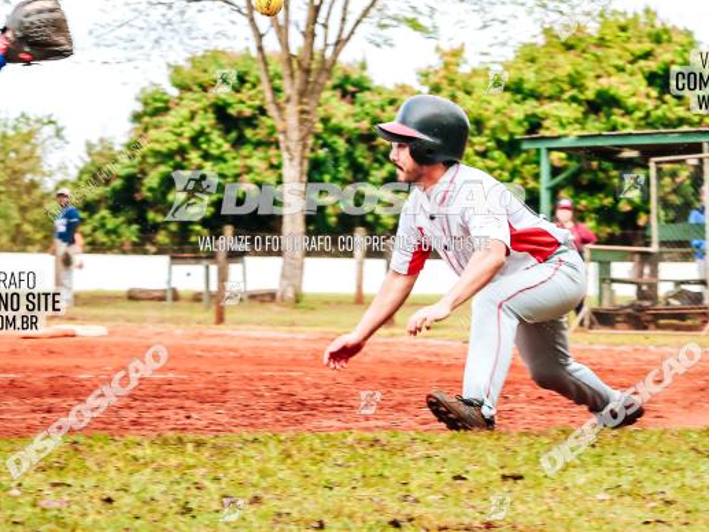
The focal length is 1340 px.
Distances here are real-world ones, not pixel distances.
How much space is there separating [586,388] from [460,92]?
25057 millimetres

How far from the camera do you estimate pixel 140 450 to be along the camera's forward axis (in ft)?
21.4

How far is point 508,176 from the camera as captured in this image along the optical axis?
97.4ft

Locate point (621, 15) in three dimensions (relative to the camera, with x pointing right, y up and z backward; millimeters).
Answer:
(6255, 5852, -31206)

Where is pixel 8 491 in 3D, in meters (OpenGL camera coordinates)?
(-1.41, -0.92, -5.50)

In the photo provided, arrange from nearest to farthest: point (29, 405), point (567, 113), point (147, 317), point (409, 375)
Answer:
point (29, 405) → point (409, 375) → point (147, 317) → point (567, 113)

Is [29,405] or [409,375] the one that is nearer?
[29,405]

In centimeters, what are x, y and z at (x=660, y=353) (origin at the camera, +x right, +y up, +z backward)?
(330, -94, -1450)

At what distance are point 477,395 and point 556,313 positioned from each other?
61 cm

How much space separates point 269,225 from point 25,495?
32.7 meters

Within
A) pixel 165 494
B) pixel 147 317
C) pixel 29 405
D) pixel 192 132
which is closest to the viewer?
pixel 165 494

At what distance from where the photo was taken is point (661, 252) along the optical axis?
781 inches

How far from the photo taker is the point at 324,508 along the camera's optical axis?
5276mm

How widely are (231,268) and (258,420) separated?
70.0 feet

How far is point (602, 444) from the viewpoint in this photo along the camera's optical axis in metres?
6.77

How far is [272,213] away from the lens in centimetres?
3651

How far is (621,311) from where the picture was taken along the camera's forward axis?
1973 centimetres

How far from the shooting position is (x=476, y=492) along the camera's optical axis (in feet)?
18.3

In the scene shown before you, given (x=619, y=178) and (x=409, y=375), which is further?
(x=619, y=178)

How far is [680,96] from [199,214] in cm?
1360

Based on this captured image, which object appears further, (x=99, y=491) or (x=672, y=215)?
(x=672, y=215)

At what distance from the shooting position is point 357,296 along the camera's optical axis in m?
26.9

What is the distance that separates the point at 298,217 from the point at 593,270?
6094 millimetres
